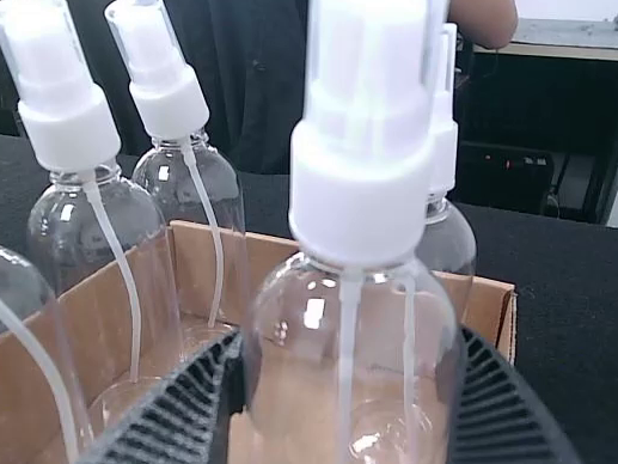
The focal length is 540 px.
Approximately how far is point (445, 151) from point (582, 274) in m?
0.192

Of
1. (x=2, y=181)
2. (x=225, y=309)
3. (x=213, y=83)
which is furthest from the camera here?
(x=213, y=83)

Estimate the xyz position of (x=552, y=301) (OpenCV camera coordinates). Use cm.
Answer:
(12.1, 3.5, 26.7)

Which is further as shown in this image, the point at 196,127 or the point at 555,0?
the point at 555,0

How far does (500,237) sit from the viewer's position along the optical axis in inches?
12.70

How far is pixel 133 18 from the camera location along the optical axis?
0.161 m

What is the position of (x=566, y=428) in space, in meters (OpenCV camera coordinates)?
(0.095, 0.073, 0.199)

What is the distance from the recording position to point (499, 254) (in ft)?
1.004

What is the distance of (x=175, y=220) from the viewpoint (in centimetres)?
19.5

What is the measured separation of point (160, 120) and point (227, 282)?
70 mm

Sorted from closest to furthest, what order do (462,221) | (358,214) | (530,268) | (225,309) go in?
1. (358,214)
2. (462,221)
3. (225,309)
4. (530,268)

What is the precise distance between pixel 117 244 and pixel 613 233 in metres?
0.293

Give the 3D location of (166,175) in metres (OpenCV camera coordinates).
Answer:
(-0.049, -0.020, 0.189)

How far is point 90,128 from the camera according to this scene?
0.147 meters

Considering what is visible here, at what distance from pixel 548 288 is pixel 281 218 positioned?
6.47 inches

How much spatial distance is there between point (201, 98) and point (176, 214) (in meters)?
0.041

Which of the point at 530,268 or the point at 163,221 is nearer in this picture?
the point at 163,221

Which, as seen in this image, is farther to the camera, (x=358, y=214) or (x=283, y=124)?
(x=283, y=124)

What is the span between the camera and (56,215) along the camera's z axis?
0.513 feet

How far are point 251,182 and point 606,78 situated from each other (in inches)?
61.08

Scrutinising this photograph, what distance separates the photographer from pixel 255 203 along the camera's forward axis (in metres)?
0.372

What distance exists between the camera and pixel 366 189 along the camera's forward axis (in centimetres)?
9.4

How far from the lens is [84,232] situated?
158 millimetres
